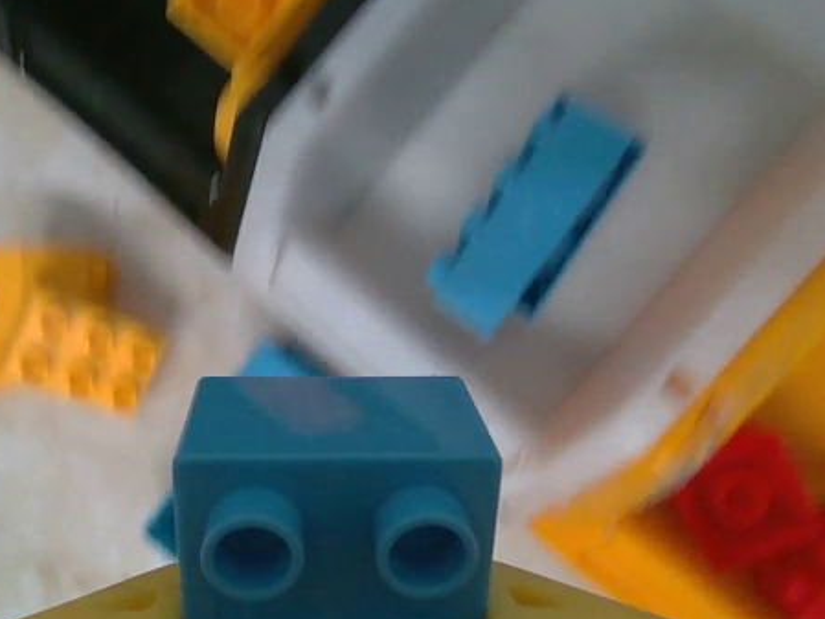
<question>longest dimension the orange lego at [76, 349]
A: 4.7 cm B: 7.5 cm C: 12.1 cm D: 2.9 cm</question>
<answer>A</answer>
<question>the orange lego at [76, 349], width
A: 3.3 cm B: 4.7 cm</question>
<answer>A</answer>
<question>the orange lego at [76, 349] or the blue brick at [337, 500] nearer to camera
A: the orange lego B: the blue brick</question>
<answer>B</answer>
